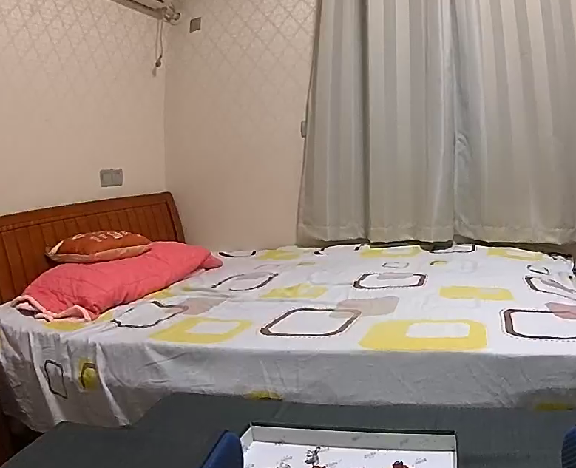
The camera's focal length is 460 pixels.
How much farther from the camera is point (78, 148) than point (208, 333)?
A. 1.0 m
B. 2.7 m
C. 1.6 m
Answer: A.
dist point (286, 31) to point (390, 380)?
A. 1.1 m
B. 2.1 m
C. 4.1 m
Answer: B.
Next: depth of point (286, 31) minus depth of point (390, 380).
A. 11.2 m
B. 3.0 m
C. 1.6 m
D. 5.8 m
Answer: C.
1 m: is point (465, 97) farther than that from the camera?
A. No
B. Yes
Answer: B.
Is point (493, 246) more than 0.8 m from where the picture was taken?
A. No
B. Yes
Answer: B.
